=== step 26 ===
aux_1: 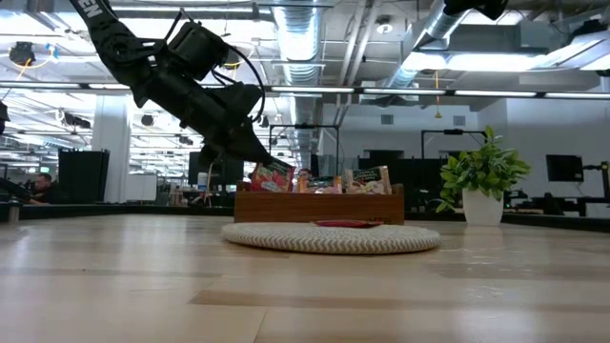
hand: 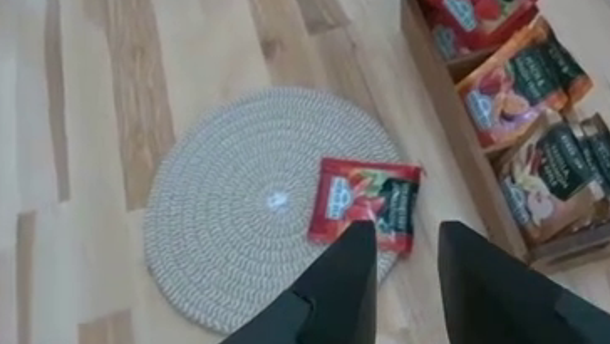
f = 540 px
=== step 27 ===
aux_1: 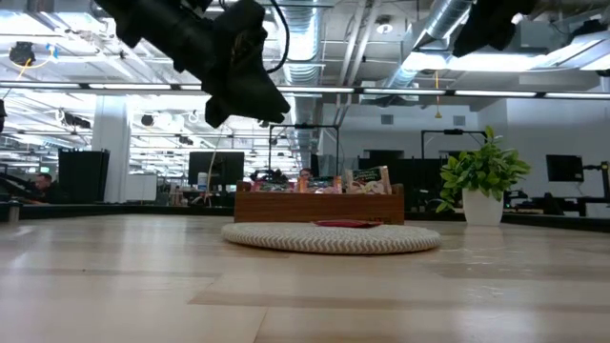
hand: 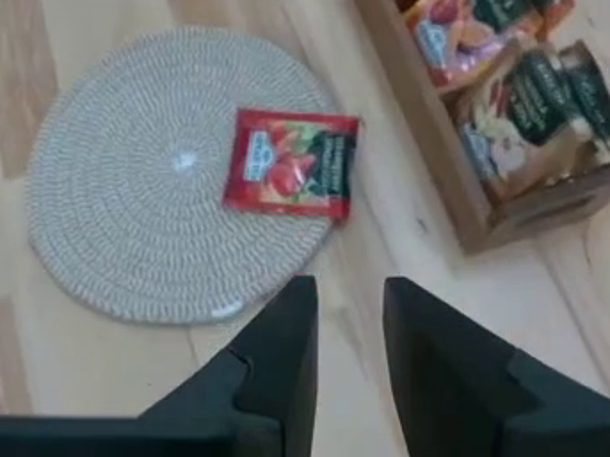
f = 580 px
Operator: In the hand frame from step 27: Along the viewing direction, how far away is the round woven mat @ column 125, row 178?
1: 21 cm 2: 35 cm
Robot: 2
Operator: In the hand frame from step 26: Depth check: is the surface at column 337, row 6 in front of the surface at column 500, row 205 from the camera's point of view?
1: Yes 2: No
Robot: 2
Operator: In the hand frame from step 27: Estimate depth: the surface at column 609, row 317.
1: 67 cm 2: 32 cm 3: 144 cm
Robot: 2
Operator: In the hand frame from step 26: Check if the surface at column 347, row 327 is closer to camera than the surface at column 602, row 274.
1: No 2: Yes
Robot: 2
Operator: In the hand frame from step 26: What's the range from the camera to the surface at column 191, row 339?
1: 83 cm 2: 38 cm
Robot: 2
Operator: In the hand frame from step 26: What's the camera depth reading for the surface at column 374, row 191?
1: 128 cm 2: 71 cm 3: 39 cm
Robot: 3
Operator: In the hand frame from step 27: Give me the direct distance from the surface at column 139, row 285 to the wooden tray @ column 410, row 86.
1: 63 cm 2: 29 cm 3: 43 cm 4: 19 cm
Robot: 4
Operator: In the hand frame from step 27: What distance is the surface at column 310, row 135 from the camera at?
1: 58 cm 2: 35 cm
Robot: 2
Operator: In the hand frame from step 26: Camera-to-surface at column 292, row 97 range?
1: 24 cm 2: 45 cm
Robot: 2
